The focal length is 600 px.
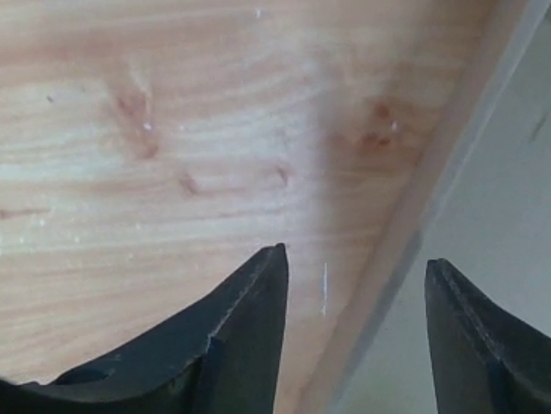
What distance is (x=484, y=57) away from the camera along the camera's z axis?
18.3 cm

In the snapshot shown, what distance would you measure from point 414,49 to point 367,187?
0.053 metres

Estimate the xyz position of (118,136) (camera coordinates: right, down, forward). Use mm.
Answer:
(-58, -27, 234)

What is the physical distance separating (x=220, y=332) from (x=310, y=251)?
0.139m

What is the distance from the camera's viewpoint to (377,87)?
0.694ft

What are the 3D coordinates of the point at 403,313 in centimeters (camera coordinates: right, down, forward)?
(5.1, 4.2, 23.1)

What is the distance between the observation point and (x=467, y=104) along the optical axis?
0.581ft

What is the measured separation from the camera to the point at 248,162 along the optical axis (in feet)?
0.745

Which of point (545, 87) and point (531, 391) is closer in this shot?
point (531, 391)

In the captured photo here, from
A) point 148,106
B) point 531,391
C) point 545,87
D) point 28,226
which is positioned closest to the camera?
point 531,391

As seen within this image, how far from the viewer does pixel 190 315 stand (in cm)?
10.3

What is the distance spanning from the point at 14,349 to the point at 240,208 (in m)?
0.116

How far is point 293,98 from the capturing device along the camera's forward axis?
0.218 m

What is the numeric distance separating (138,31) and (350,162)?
9.1 cm

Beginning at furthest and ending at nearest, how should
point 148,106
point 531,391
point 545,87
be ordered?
point 148,106, point 545,87, point 531,391

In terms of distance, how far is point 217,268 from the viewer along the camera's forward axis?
0.240 m

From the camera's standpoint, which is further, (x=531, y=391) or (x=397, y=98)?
(x=397, y=98)

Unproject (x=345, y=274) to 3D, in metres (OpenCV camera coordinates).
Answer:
(0.028, 0.026, 0.231)

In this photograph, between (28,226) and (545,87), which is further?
(28,226)

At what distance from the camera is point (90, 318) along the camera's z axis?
0.255 metres

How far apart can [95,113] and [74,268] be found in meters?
0.063

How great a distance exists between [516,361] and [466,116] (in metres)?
0.109

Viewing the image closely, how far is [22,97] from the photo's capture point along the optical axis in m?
0.236
